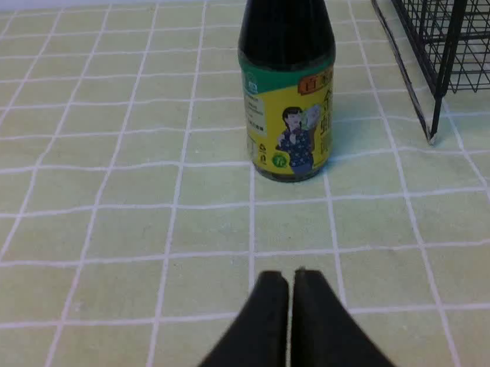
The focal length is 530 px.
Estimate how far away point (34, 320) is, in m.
0.274
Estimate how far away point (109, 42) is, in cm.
48.9
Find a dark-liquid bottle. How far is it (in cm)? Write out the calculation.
Position in the image: (288, 78)
Edge pixels: (241, 72), (333, 72)
Size in the image = 333 - 241 = 92 px
Physical size ≈ 5.2 cm
Distance from the camera = focal length · physical size / size in the image = 530 · 5.2 / 92 = 30.0 cm
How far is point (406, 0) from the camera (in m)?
0.443
